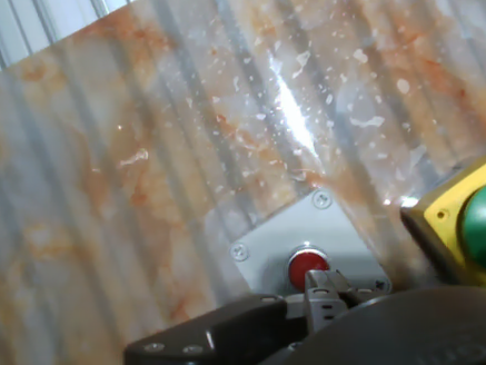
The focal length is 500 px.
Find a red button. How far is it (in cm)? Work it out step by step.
Location: (308, 259)
Edge pixels: (290, 279), (320, 254)
Span in pixels = √((320 − 290)² + (279 − 254)²) = 39 px
Physical span ≈ 2.2 cm
Distance = focal length × physical span ÷ span in pixels = 500 × 2.2 ÷ 39 = 28.2 cm
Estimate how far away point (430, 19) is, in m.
0.382
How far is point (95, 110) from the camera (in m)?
0.405
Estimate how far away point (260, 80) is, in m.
0.393
